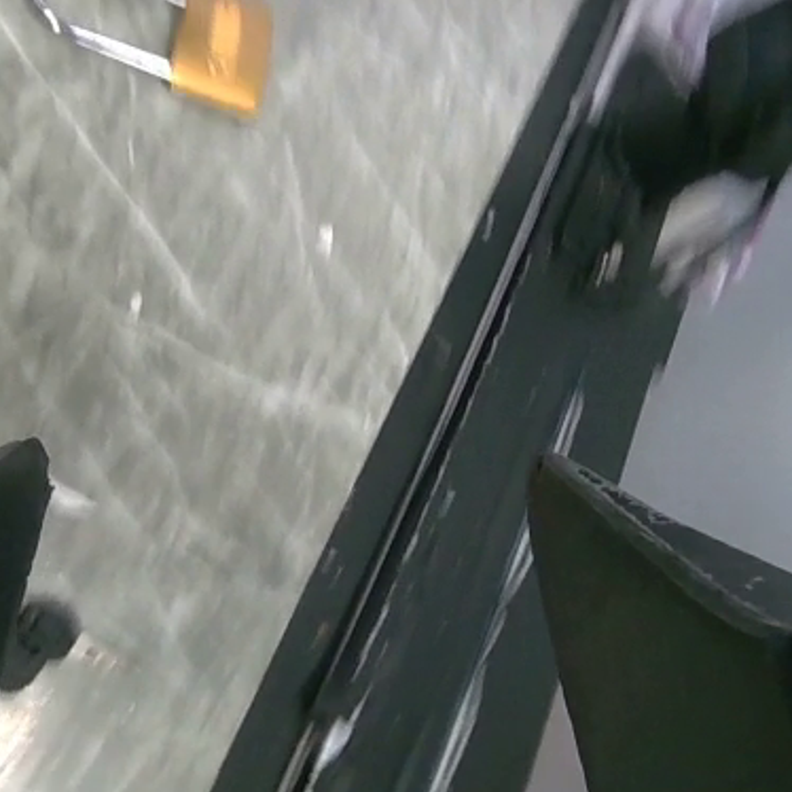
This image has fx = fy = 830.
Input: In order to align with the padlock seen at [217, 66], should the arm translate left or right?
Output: left
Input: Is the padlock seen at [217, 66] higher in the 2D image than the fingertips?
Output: yes
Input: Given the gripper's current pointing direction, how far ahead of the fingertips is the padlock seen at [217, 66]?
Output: 27.3 cm
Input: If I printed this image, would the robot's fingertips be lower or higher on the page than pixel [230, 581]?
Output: higher
